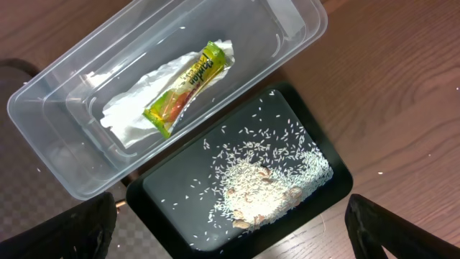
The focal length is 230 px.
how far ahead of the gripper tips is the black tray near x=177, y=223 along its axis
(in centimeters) 19 centimeters
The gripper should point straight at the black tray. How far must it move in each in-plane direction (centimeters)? left 8 centimeters, down 21 centimeters
